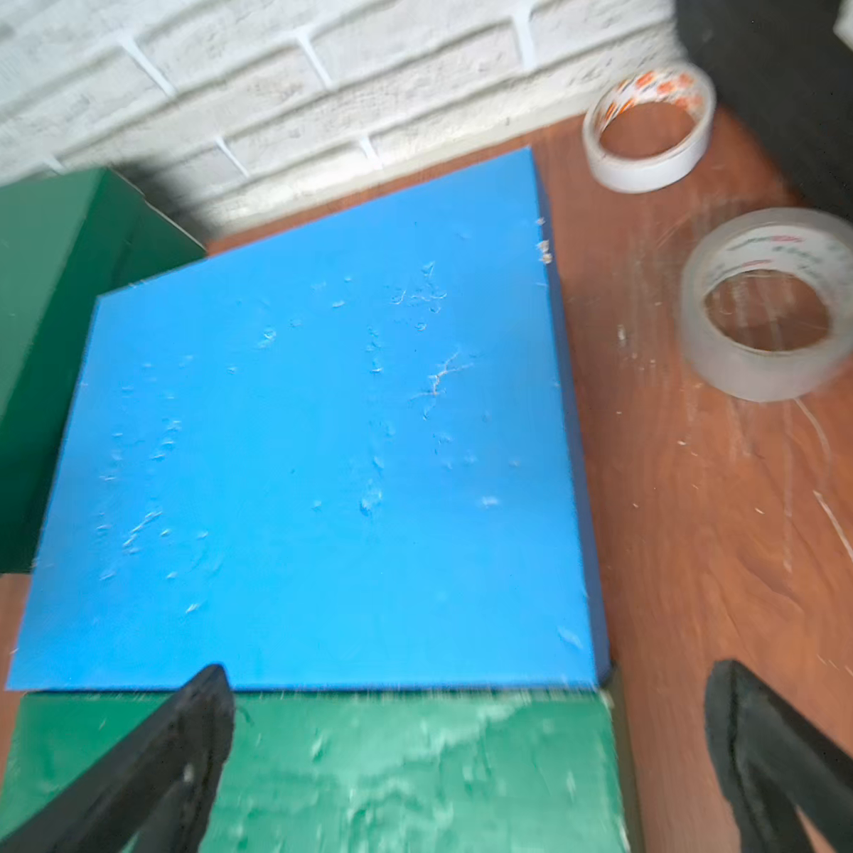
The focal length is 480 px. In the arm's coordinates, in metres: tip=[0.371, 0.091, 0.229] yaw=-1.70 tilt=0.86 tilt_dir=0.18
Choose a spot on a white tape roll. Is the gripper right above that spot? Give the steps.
White tape roll: pixel (807, 244)
Where the gripper would land: (567, 651)
Error right in the image ≈ 0.140 m
Error up in the image ≈ 0.204 m
Image right, in the arm's axes = (cos(yaw), sin(yaw)) = (cos(-1.70), sin(-1.70)) = (-0.129, -0.992)
Image up, in the arm's axes = (-sin(yaw), cos(yaw)) = (0.992, -0.129)
Move = error right · image right + error up · image up = 0.140 · (-0.129, -0.992) + 0.204 · (0.992, -0.129) = (0.184, -0.165) m
New position = tip + move = (0.371, 0.091) + (0.184, -0.165) = (0.555, -0.074) m
Length of the move = √(0.184² + (-0.165)²) = 0.247 m
Lined up (within 0.02 m)? 0.247 ≥ 0.02, so no
